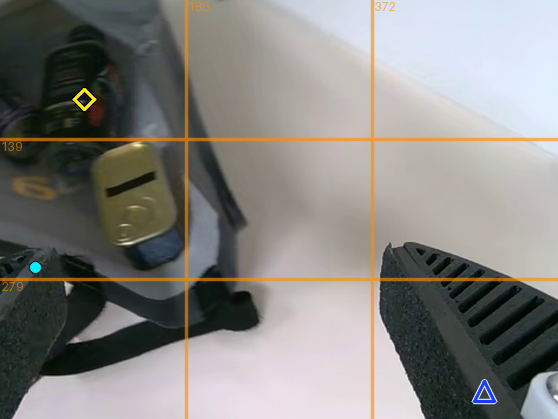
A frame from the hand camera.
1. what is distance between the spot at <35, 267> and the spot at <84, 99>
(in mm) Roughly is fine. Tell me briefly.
Best guess: 349 millimeters.
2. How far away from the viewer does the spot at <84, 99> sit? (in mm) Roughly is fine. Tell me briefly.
408 millimeters, roughly.
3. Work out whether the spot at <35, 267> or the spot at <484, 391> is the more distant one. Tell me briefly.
The spot at <35, 267> is further away.
